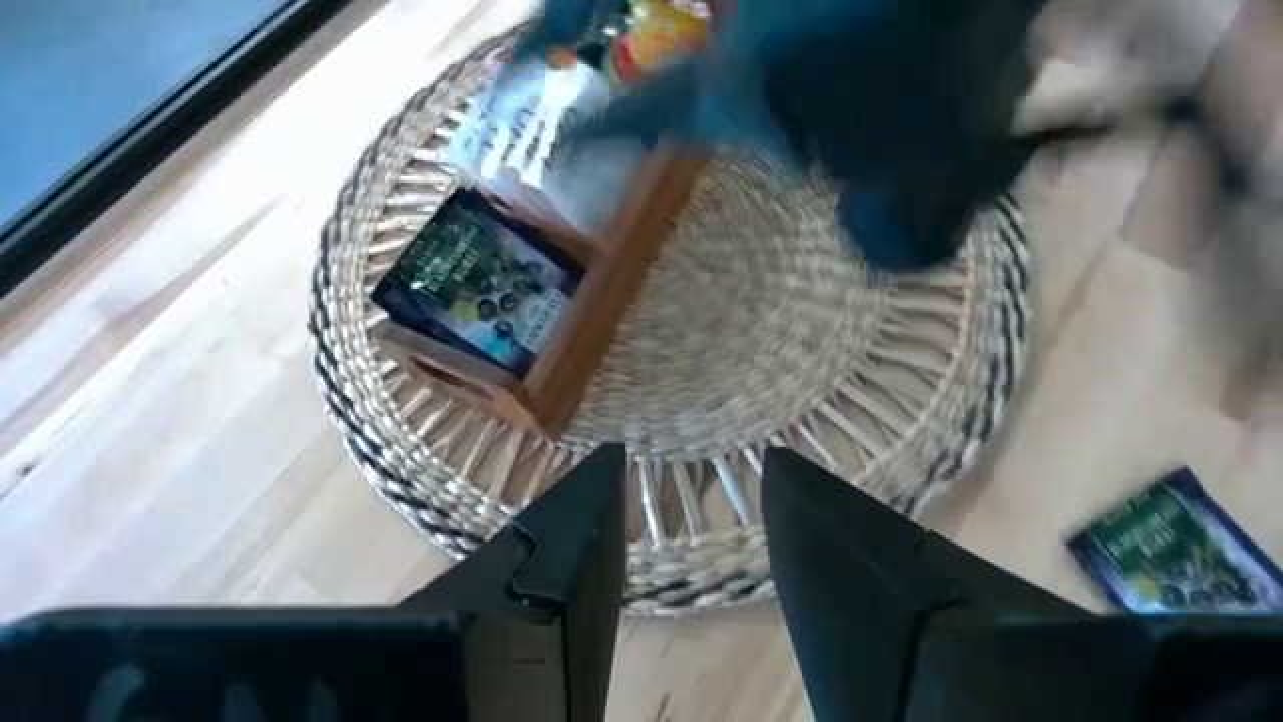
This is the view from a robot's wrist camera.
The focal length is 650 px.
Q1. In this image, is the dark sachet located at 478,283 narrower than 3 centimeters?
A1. no

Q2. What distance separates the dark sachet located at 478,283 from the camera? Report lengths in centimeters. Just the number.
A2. 28.6

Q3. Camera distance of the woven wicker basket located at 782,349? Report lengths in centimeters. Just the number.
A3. 31.9

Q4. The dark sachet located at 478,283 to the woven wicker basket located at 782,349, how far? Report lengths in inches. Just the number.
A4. 5.8

